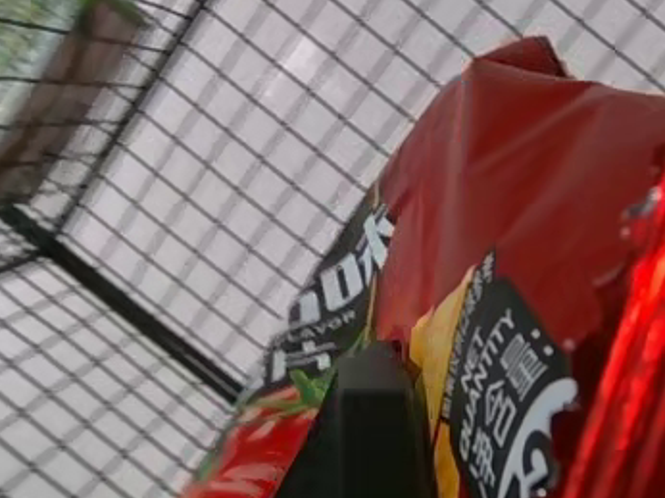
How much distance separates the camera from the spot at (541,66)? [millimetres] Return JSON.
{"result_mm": 119}
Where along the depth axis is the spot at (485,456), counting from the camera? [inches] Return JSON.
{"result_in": 2.3}
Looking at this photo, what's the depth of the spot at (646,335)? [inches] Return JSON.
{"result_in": 1.8}
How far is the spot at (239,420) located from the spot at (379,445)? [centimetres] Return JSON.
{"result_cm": 8.0}
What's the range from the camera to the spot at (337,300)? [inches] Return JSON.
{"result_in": 5.6}
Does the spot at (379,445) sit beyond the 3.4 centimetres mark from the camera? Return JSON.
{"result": true}
